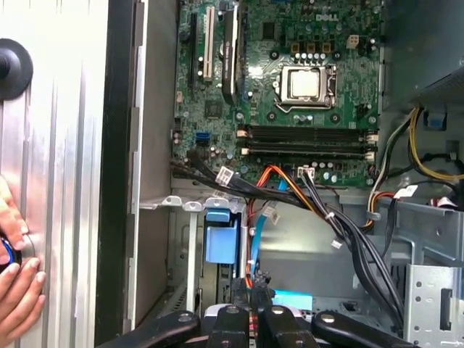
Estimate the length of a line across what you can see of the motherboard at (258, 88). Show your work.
Physical size: about 24.3 cm
Edge pixels: (176, 85), (379, 94)
Size in the image = sqrt((379 - 176)^2 + (94 - 85)^2) = 203 px
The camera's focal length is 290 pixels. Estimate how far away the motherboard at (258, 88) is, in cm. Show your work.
Distance from the camera = focal length * physical size / size in the image = 290 * 24.3 / 203 = 34.7 cm
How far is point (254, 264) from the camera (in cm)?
30.3
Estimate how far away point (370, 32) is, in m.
0.337
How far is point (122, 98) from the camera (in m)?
0.198
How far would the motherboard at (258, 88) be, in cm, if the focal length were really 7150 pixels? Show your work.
Distance from the camera = focal length * physical size / size in the image = 7150 * 24.3 / 203 = 855.9 cm
